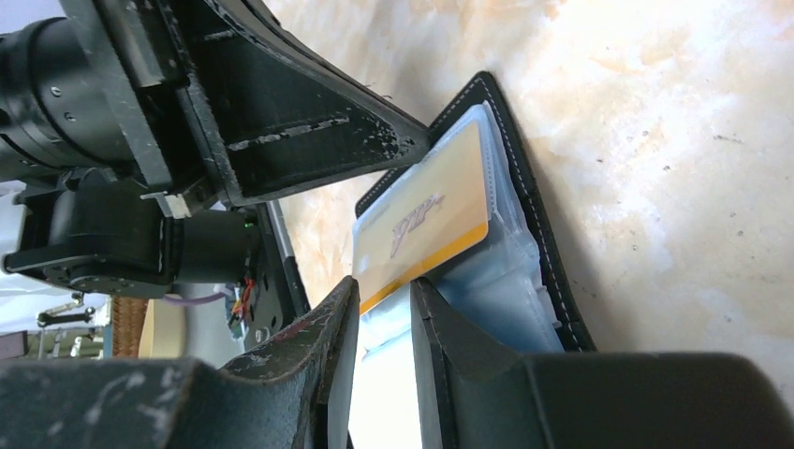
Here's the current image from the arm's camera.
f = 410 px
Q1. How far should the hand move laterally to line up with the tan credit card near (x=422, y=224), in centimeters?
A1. 1.3 centimeters right

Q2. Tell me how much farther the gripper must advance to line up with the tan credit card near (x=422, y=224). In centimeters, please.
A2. About 1.8 centimeters

